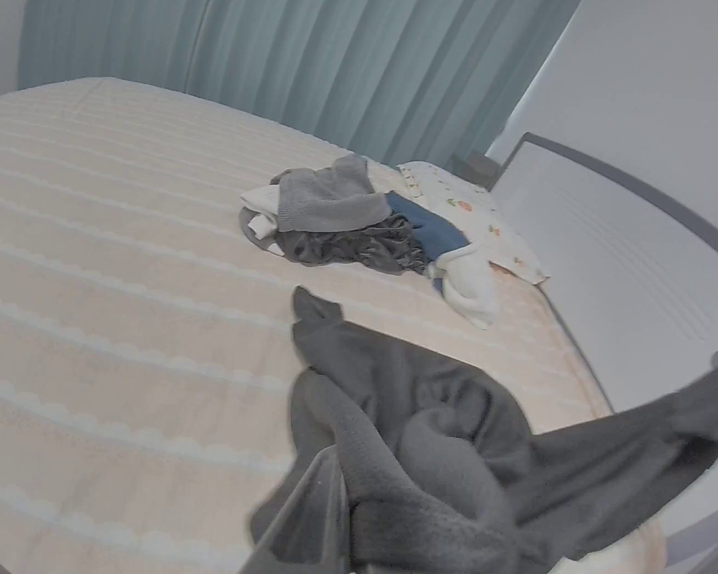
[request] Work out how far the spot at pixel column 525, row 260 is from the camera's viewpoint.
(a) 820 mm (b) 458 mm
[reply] a
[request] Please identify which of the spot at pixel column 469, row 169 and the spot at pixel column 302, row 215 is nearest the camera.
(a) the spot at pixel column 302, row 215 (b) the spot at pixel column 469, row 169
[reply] a
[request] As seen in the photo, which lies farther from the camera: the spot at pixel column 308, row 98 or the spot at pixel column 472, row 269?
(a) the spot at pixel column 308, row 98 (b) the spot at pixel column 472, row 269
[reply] a
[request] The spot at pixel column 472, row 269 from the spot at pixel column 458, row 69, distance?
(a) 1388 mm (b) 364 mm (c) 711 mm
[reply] a
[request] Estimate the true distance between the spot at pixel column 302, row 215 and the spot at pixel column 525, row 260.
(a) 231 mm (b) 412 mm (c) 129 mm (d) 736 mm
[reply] d
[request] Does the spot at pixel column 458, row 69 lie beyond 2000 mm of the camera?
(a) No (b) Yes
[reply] a
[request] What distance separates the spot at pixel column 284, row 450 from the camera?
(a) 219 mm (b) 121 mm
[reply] a
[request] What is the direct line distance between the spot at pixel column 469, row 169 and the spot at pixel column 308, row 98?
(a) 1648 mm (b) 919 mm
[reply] b
